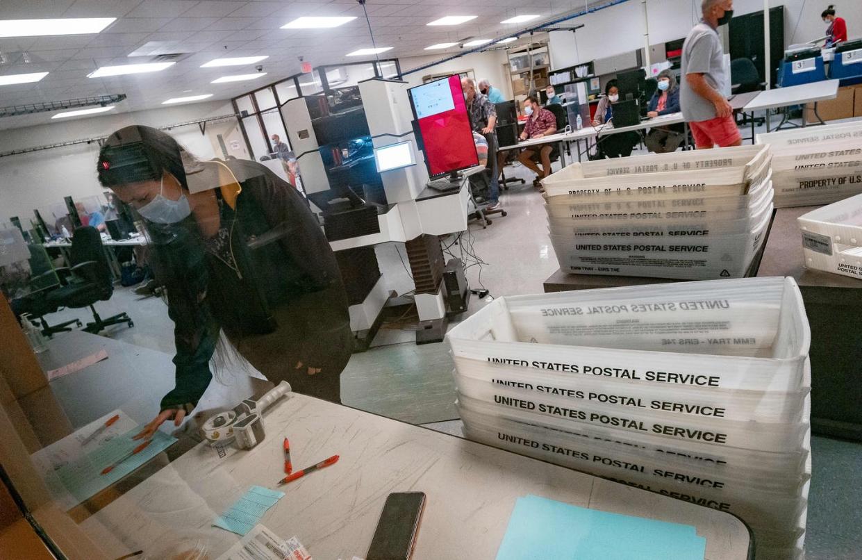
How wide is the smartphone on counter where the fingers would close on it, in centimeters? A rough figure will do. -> 6 centimeters
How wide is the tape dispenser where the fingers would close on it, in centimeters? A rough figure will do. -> 9 centimeters
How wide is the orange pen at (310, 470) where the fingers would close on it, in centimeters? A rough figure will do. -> 1 centimeter
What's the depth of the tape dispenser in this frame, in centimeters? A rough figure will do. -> 112 centimeters
